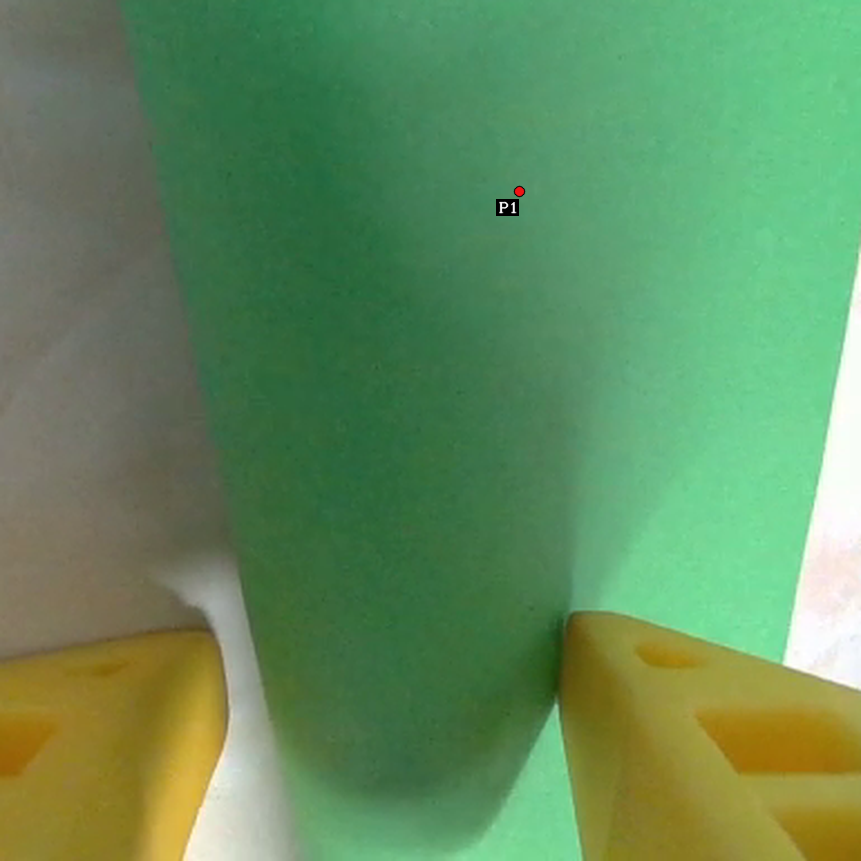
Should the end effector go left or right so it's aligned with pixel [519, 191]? right
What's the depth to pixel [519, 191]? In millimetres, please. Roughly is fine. 72mm
